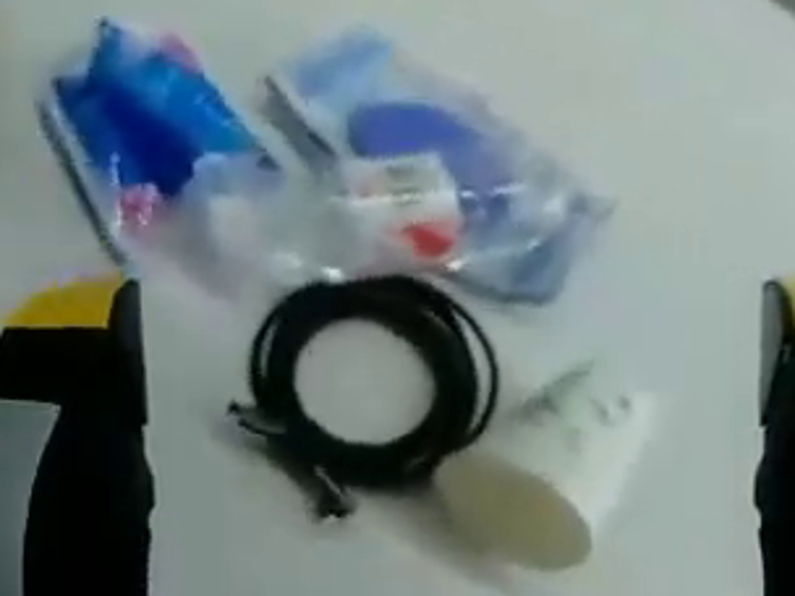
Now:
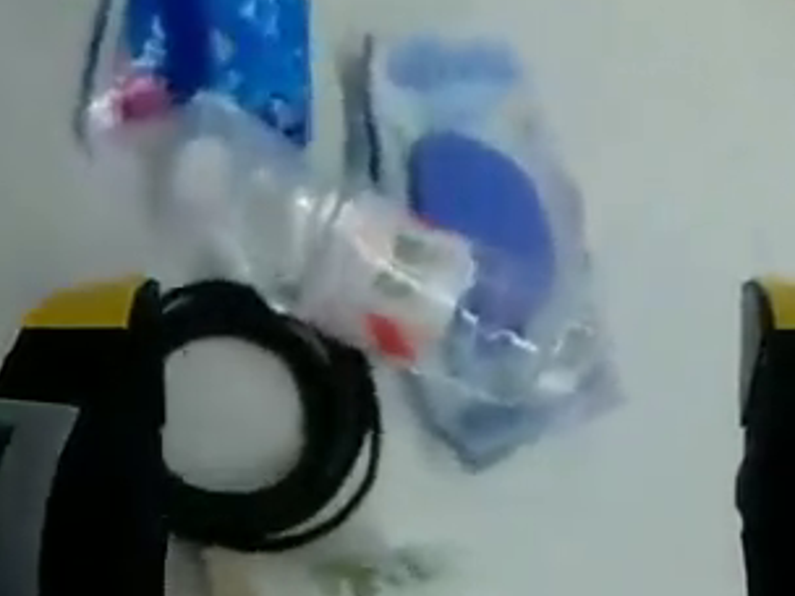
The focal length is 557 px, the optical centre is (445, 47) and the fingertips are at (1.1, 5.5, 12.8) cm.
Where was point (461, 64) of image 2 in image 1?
[341, 58]
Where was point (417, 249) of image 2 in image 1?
[403, 172]
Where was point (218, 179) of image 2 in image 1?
[245, 220]
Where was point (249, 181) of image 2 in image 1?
[264, 209]
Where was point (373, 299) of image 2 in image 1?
[403, 215]
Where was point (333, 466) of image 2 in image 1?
[462, 361]
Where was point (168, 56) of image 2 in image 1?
[142, 168]
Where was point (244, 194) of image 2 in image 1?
[268, 219]
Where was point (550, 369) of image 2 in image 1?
[544, 200]
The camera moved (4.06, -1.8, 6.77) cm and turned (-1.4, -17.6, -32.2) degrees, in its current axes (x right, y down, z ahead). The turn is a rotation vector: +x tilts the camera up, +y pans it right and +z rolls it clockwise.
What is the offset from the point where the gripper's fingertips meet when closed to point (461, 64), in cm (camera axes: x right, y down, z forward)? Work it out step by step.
In image 1: (341, 58)
Lens distortion: small
Corrected for the turn = (341, 58) rotated by (1.4, 17.6, 32.2) degrees = (519, 35)
Shift in x = 519 - 461 = 58 px
Pixels from centre = 519 - 445 = 74 px
Depth = (focal length · move right - pixels from centre · move ahead) / shift = (557 · 4.06 - 74 · 6.77) / 58 = (2261.42 - 500.98) / 58 = 1760.44 / 58 = 30.4 cm
Right of the camera = (x - centre x) · depth / focal length = (461 - 445) · 30.4 / 557 = 0.9 cm
Down from the camera = (y - centre y) · depth / focal length = (64 - 47) · 30.4 / 557 = 0.9 cm
Offset = (right, down, depth) - fingertips = (0.9, 0.9, 30.4) - (1.1, 5.5, 12.8) = (-0.2, -4.6, 17.6) cm
Would the fingertips close on that exact spot? no
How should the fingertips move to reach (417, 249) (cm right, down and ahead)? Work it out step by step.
In image 1: (403, 172)
Lens distortion: small
Corrected for the turn = (403, 172) rotated by (1.4, 17.6, 32.2) degrees = (510, 165)
Shift in x = 510 - 417 = 93 px
Pixels from centre = 510 - 445 = 65 px
Depth = (focal length · move right - pixels from centre · move ahead) / shift = (557 · 4.06 - 65 · 6.77) / 93 = (2261.42 - 440.05) / 93 = 1821.37 / 93 = 19.6 cm
Right of the camera ≈ -1.0 cm
Down from the camera ≈ 7.5 cm
Offset = (right, down, depth) - fingertips = (-1.0, 7.5, 19.6) - (1.1, 5.5, 12.8) = (-2.1, 2.0, 6.8) cm
Would the fingertips close on that exact spot? no
